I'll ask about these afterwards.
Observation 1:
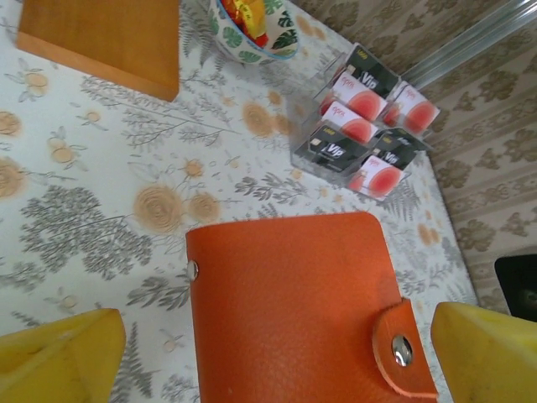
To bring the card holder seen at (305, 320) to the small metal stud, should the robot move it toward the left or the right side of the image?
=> right
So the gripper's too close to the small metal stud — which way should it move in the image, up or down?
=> up
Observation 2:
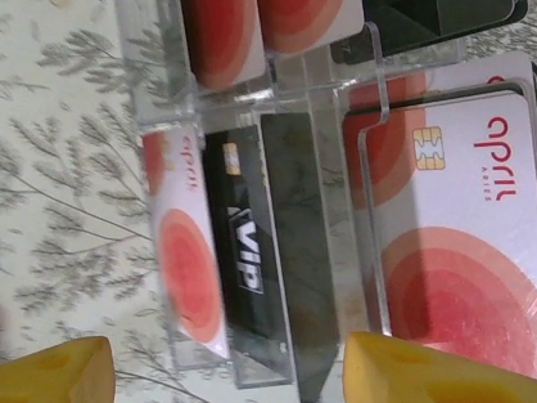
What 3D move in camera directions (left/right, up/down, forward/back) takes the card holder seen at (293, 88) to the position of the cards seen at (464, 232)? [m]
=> 0.039 metres right; 0.041 metres down; 0.031 metres back
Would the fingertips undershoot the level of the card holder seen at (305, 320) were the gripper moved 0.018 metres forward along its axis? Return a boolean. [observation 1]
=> false
